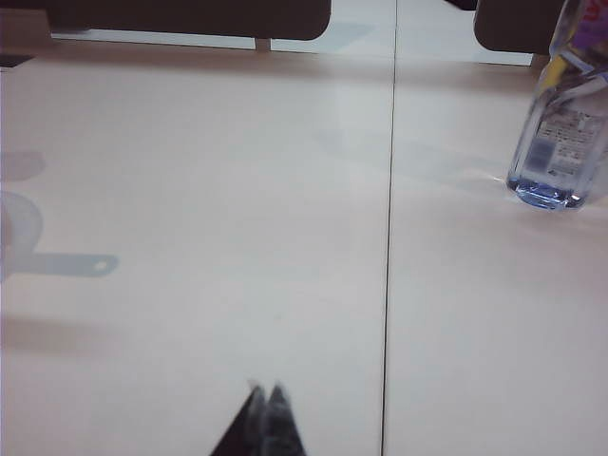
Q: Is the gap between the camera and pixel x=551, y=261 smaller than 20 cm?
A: no
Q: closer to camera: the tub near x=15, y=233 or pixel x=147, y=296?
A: pixel x=147, y=296
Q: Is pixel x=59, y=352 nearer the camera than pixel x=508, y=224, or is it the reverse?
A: pixel x=59, y=352
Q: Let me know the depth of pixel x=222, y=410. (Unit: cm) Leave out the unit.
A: 21.2
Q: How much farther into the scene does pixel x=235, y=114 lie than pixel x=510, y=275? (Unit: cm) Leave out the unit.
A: 19.4
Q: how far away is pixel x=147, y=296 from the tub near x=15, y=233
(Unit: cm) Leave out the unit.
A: 12.9
